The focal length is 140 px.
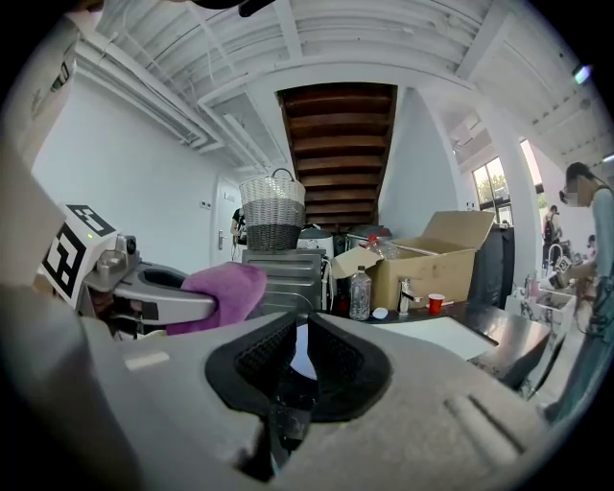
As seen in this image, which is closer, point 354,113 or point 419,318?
point 419,318

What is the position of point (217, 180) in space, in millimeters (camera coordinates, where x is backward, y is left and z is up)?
(-2090, 1444, 1053)

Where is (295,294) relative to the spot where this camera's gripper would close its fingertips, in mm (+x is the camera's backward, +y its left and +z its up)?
(-710, 48, -242)

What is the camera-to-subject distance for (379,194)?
196.4 centimetres

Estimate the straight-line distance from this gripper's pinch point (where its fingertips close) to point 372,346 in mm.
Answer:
65

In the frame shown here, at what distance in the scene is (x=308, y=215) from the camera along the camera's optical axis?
254.3 centimetres

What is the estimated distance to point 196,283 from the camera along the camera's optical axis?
131 mm

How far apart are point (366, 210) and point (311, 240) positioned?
51.50 inches

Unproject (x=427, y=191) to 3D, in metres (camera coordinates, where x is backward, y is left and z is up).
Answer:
(-1.039, -1.109, 0.478)

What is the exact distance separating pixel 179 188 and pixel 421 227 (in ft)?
9.071

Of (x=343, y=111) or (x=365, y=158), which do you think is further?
(x=365, y=158)

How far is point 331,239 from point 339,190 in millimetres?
933

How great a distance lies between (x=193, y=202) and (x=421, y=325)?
251.1 cm

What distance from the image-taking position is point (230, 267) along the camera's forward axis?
6.43 inches

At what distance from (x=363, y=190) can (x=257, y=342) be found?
2.396 meters

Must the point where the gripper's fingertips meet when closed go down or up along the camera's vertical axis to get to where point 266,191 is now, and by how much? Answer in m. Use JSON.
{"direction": "up", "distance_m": 0.341}

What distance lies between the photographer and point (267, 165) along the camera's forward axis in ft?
7.796

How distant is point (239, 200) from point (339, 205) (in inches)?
76.68

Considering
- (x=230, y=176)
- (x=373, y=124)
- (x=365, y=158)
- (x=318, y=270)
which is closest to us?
(x=318, y=270)

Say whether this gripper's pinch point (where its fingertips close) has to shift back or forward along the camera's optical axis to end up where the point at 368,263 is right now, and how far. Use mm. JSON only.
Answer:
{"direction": "forward", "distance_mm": 546}

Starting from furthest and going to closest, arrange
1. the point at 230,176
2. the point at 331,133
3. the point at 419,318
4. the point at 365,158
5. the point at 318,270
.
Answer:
the point at 230,176 > the point at 365,158 > the point at 331,133 > the point at 318,270 > the point at 419,318

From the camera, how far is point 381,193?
6.611 feet

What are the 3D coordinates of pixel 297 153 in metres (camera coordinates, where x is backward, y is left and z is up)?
(-1.697, 0.085, 1.165)

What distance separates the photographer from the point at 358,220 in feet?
8.104

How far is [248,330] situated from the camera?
2.84 inches

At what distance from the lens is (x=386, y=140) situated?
138.1 centimetres

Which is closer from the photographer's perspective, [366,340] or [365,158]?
[366,340]
